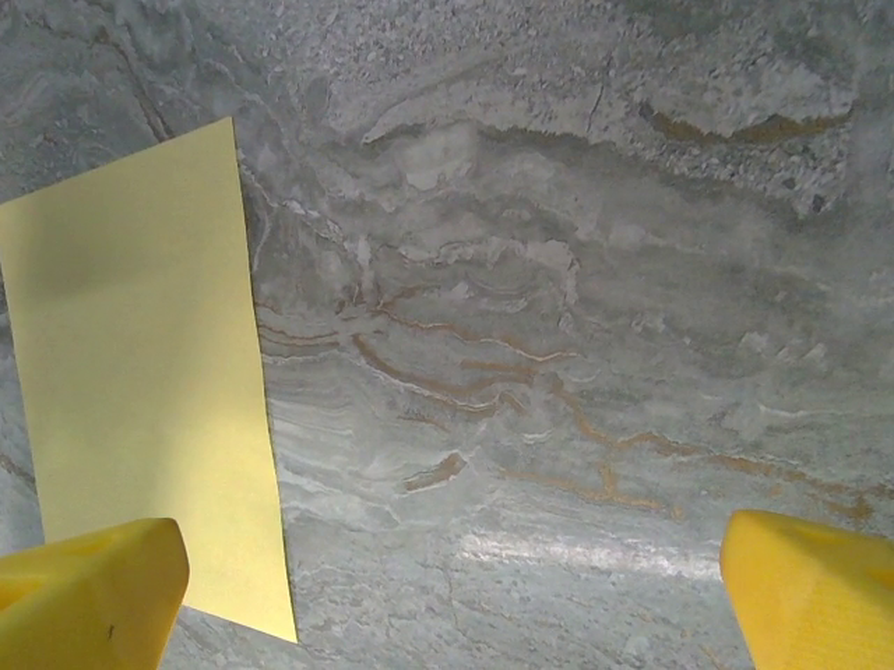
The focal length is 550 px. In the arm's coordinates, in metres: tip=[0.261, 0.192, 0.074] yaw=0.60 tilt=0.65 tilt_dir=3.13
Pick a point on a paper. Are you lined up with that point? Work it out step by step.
Paper: pixel (126, 257)
Where the gripper would land if lowered vertically: (572, 453)
Offset right in the image ≈ -0.195 m
Offset up in the image ≈ 0.060 m
Image right, in the arm's axes = (cos(yaw), sin(yaw)) = (cos(0.60), sin(0.60)) = (0.825, 0.565)
Image up, in the arm's axes = (-sin(yaw), cos(yaw)) = (-0.565, 0.825)
Move = offset right × image right + offset up × image up = -0.195 × (0.825, 0.565) + 0.060 × (-0.565, 0.825) = (-0.195, -0.061) m
Goal = tip + move = (0.261, 0.192) + (-0.195, -0.061) = (0.066, 0.131) m
Distance to move = √((-0.195)² + (-0.061)²) = 0.204 m
Lined up (within 0.02 m)? 0.204 ≥ 0.02, so no
